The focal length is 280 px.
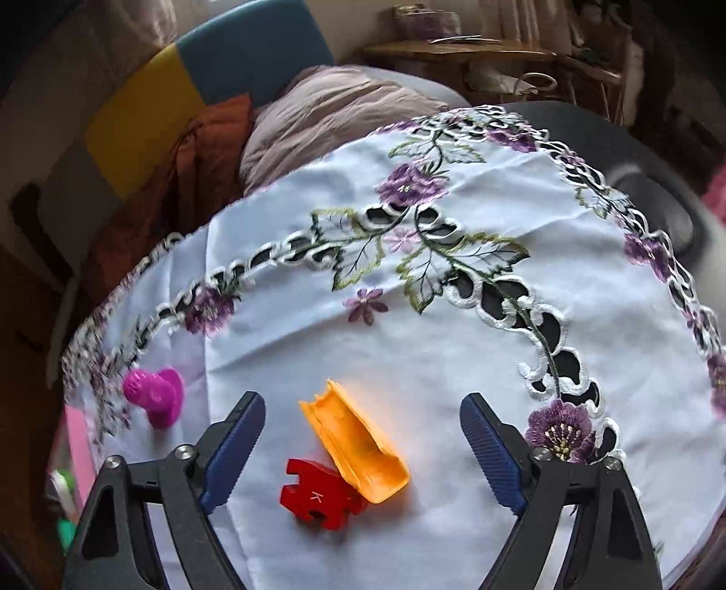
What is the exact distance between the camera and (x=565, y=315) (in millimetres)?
142

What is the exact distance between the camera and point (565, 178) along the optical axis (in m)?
0.191

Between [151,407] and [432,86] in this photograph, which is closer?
[151,407]

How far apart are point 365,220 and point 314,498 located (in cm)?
20.1

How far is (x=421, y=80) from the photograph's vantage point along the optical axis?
38.8 centimetres

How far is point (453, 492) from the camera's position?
118 mm

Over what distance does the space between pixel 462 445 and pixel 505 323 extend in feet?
0.250

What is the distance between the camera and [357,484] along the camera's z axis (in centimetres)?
11.5

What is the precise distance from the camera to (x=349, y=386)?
0.533ft

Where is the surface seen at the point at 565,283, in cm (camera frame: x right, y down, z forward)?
(13.8, -2.3, 15.1)

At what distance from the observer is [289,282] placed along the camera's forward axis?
0.691ft

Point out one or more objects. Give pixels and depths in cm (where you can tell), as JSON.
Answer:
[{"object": "mauve cushion", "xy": [336, 108], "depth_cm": 35.1}, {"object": "wooden desk", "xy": [458, 49]}, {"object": "magenta toy", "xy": [154, 395], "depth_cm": 17.1}]

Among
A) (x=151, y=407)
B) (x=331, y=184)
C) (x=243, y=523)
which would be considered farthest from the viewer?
(x=331, y=184)

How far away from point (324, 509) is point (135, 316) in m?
0.307

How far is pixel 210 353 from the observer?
20.0 centimetres

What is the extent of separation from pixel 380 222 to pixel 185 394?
0.698ft

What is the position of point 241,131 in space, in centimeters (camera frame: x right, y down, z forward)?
(-23.6, -36.6, 42.2)

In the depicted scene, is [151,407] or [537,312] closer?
[537,312]
